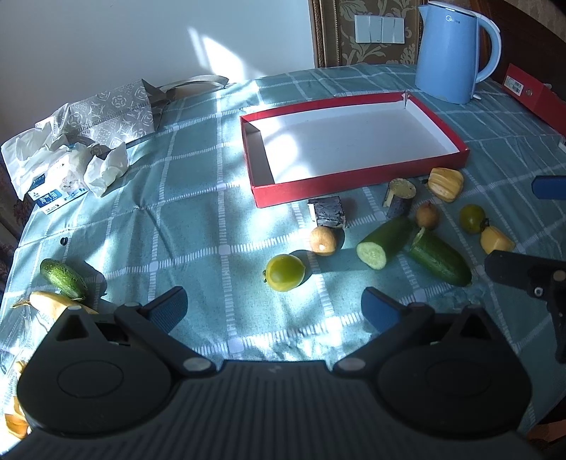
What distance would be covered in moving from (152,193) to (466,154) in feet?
1.518

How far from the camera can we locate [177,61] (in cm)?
63.3

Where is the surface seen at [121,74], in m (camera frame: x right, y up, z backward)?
(-0.462, 0.454, -0.607)

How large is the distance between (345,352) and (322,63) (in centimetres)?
71.4

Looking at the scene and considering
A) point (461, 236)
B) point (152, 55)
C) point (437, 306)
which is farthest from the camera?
point (152, 55)

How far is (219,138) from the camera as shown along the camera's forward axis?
42.8 centimetres

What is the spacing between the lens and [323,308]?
0.228 m

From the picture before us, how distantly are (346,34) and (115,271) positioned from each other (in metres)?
0.774

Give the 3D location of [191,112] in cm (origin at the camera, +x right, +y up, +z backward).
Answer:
(-17.7, 24.1, -51.1)

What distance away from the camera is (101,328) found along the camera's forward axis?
7.8 centimetres

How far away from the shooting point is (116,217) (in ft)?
1.117

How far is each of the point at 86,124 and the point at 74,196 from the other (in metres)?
0.159

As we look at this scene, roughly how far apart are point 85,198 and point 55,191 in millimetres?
70

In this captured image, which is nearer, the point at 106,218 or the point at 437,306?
the point at 437,306

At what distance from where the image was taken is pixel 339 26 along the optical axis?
1.830 ft

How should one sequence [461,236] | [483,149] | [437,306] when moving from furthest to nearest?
[483,149], [461,236], [437,306]

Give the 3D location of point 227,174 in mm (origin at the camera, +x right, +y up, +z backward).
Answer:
(-65, 71, -362)

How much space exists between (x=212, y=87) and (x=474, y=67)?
2.119 feet

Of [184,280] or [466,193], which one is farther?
[466,193]

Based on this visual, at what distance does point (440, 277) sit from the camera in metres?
0.216

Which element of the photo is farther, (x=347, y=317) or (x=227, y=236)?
(x=227, y=236)

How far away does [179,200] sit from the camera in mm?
342

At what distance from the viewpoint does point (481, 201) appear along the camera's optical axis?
0.276 metres
